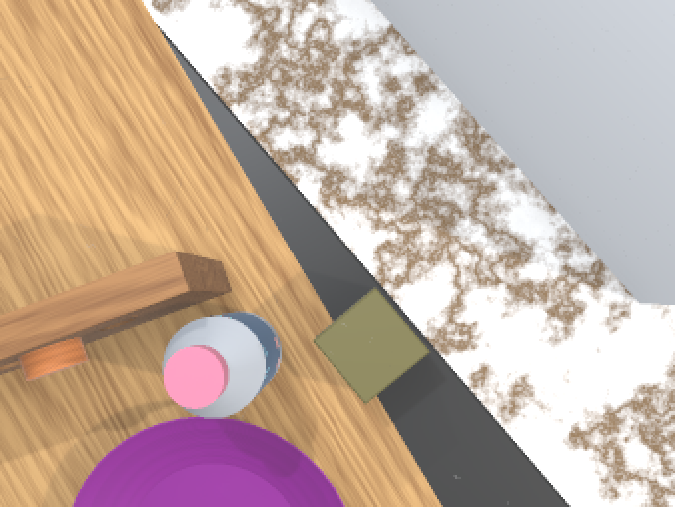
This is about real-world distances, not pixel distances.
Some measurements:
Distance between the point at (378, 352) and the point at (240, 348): 9.4 cm
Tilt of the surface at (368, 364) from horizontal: 0°
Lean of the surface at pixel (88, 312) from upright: 89°
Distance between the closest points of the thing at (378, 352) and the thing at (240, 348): 2.5 cm
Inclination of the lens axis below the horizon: 86°
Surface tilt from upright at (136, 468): 57°
